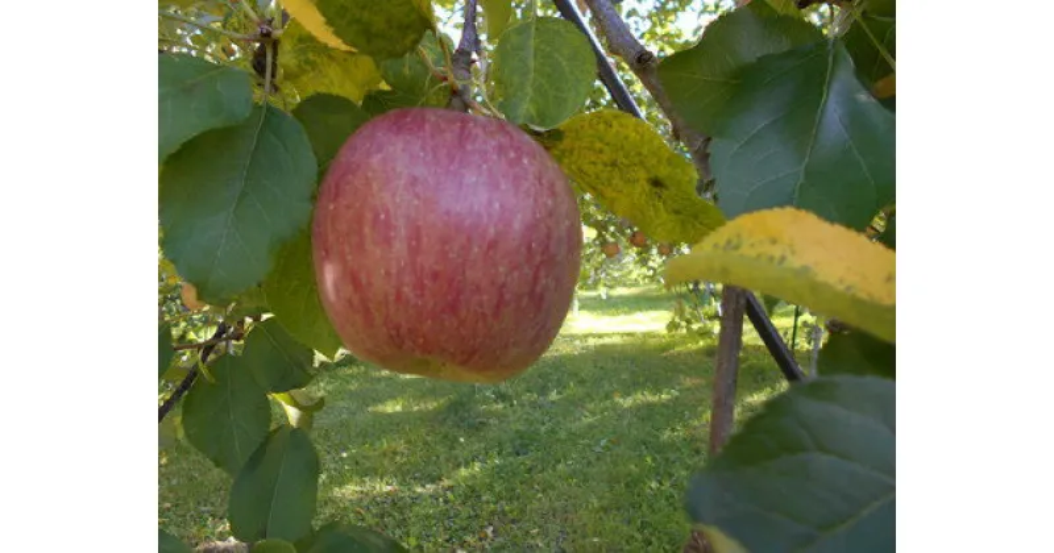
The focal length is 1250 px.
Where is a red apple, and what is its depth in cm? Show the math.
Location: (447, 245)
Endpoints: (368, 124), (523, 369)
Size in the image = sqrt((523 - 368)^2 + (369 - 124)^2) = 290 px
Physical size ≈ 8.4 cm
Depth = focal length * physical size / size in the image = 1250 * 8.4 / 290 = 36.2 cm
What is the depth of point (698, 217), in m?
0.405
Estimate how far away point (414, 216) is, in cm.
35.7
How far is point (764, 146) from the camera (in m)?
0.373
